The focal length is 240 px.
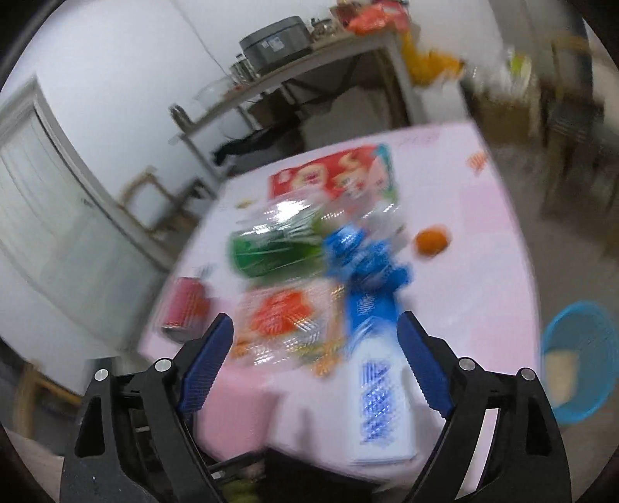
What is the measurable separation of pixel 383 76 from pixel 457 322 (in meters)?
1.45

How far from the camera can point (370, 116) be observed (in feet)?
3.77

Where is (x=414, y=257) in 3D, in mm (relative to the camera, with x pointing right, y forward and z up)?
(108, 246, -2)

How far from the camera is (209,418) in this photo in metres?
0.20

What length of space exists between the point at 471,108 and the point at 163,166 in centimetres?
208.4

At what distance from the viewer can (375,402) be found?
137 mm

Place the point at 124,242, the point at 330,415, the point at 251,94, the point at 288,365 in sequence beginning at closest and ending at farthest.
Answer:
the point at 330,415
the point at 288,365
the point at 251,94
the point at 124,242

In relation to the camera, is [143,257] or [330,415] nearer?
[330,415]

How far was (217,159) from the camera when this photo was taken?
1.21 m

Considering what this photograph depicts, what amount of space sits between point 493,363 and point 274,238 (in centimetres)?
26.1

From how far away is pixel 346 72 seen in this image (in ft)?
4.13

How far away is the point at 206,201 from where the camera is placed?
167.5 cm

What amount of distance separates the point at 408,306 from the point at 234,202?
0.51 m

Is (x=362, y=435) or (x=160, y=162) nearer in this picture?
(x=362, y=435)

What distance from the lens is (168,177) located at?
1369 millimetres

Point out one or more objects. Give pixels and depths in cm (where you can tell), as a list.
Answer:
- blue basket (580, 356)
- pink tablecloth (484, 293): 18.2 cm
- red package (333, 174): 32.2 cm
- toothpaste box (379, 387): 14.4 cm

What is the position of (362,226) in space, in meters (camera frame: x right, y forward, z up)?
(0.049, 0.248, 0.031)

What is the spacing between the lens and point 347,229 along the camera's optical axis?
0.20 m
